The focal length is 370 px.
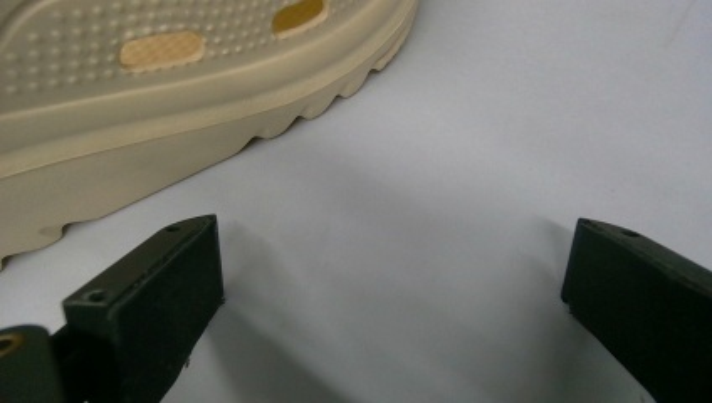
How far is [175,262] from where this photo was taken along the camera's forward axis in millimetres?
69

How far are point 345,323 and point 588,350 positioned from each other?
0.213 ft

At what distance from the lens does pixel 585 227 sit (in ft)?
0.271

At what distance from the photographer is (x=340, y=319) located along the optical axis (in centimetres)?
11.2

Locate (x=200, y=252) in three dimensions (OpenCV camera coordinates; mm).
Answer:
(-34, 11, 80)

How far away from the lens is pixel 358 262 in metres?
0.120

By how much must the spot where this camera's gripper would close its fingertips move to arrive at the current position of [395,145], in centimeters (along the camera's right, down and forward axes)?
(0.7, -2.8, 2.8)

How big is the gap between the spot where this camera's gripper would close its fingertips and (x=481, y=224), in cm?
3.6

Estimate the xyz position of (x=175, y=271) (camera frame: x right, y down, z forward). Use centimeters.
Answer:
(-3.4, 1.3, 7.0)

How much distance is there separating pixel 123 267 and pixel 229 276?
0.057 m

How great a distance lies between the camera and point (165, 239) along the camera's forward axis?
0.247 ft

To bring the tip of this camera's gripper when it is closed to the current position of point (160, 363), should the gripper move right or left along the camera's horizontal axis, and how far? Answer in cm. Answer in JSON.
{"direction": "left", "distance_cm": 4.4}

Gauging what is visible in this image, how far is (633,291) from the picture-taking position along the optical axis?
7.0cm

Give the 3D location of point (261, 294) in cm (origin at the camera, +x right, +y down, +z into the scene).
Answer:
(-3.0, 3.0, 11.6)

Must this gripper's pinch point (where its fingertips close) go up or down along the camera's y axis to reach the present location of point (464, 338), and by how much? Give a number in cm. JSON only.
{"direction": "down", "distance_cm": 3.5}

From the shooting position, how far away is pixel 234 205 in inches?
5.14

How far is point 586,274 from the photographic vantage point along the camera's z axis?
0.083 metres

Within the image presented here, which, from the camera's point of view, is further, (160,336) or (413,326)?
(413,326)

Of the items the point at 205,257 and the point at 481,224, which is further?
the point at 481,224

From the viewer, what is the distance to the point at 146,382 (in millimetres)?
62

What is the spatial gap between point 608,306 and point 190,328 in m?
0.089

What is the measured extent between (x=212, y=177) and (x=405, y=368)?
0.095 metres

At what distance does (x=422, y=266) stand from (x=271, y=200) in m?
0.058

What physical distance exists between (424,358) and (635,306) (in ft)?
0.185

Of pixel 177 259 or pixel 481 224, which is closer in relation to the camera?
pixel 177 259
